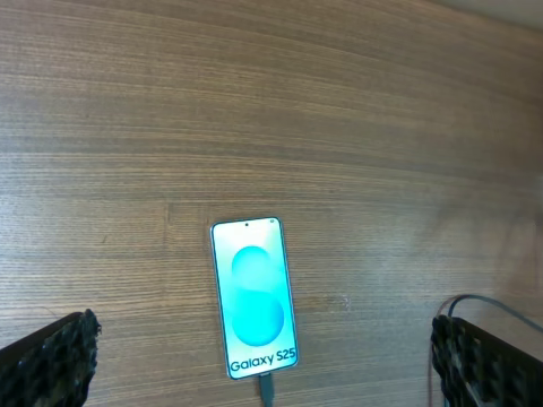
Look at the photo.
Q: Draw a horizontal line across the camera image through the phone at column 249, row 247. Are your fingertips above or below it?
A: below
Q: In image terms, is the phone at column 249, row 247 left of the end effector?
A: yes
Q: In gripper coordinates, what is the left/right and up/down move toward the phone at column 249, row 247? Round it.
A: 2 cm to the left, 12 cm down
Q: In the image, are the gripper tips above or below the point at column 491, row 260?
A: below
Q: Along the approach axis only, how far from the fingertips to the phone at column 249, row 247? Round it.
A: 22 cm
